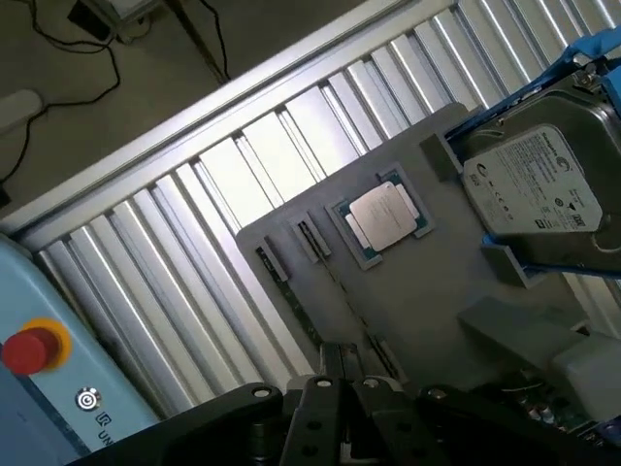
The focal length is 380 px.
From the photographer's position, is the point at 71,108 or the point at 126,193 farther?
the point at 71,108

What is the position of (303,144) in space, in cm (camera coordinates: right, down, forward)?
(-0.5, -7.4, 30.3)

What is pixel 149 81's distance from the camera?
1124 mm

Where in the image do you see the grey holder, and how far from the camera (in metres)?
(418, 311), 0.298 metres

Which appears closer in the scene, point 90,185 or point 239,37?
point 90,185

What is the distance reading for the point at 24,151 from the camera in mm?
1133

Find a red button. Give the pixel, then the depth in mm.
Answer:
(32, 348), 242 mm

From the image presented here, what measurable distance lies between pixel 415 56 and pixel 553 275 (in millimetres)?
205

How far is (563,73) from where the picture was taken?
160mm

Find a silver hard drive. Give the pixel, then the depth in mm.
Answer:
(543, 189), 206 mm

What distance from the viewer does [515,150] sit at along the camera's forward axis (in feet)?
0.688

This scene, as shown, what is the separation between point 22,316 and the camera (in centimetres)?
25.9

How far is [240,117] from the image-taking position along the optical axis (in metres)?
0.300

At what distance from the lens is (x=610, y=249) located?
0.186 metres

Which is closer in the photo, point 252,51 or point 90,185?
point 90,185

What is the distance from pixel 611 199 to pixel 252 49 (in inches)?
43.03

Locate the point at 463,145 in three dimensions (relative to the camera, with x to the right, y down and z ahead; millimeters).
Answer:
(104, -62, 257)

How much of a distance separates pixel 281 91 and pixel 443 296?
20.5 cm

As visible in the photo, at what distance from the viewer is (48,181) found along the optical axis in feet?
3.718

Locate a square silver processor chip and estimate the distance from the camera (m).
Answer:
[385,215], 0.283 m

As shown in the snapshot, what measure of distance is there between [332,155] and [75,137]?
112.3cm
